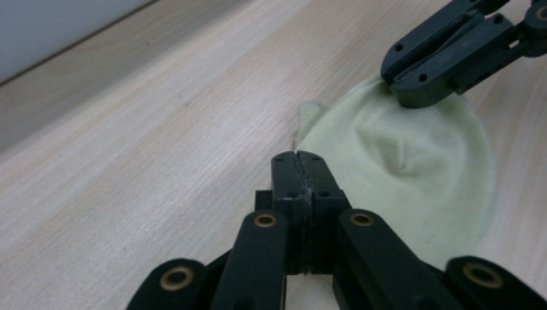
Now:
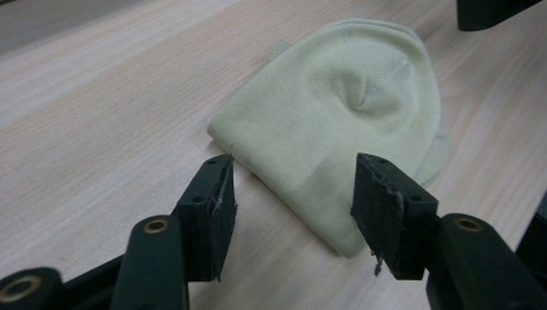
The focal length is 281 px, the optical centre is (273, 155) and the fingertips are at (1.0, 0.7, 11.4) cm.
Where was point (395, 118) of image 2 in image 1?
[442, 176]
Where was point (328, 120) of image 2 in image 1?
[370, 190]
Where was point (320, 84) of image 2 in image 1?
[355, 152]
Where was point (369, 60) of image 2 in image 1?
[401, 121]
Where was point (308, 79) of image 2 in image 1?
[345, 148]
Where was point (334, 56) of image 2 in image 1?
[365, 120]
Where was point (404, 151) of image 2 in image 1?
[459, 216]
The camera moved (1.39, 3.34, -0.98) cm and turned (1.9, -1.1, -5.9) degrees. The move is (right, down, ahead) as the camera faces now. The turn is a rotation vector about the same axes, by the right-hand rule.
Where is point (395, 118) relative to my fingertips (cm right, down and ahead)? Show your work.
In image 1: (442, 176)
Lens distortion: small
Without the rotation = (442, 176) rotated by (-1.9, 1.1, 5.9) degrees = (447, 204)
Shift in y = 204 - 118 = 86 px
Pixels from centre = 204 - 155 = 49 px
Depth = (focal length * move down - pixels from centre * move ahead) / shift = (281 * 3.34 - 49 * (-0.98)) / 86 = (938.54 - (-48.02)) / 86 = 986.56 / 86 = 11.5 cm
Right of the camera = (x - centre x) * depth / focal length = (395 - 273) * 11.5 / 281 = 5.0 cm
Down from the camera = (y - centre y) * depth / focal length = (118 - 155) * 11.5 / 281 = -1.5 cm
From the fingertips = (right, down, depth) - fingertips = (5.0, -1.5, 11.5) - (1.0, 0.7, 11.4) = (4.0, -2.2, 0.1) cm
Between the fingers? no
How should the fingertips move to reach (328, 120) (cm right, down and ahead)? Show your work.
In image 1: (370, 190)
Lens distortion: small
Without the rotation = (370, 190) rotated by (-1.9, 1.1, 5.9) degrees = (372, 210)
Shift in y = 210 - 120 = 90 px
Pixels from centre = 210 - 155 = 55 px
Depth = (focal length * move down - pixels from centre * move ahead) / shift = (281 * 3.34 - 55 * (-0.98)) / 90 = (938.54 - (-53.9)) / 90 = 992.44 / 90 = 11.0 cm
Right of the camera = (x - centre x) * depth / focal length = (328 - 273) * 11.0 / 281 = 2.2 cm
Down from the camera = (y - centre y) * depth / focal length = (120 - 155) * 11.0 / 281 = -1.4 cm
From the fingertips = (right, down, depth) - fingertips = (2.2, -1.4, 11.0) - (1.0, 0.7, 11.4) = (1.2, -2.1, -0.4) cm
Between the fingers? no
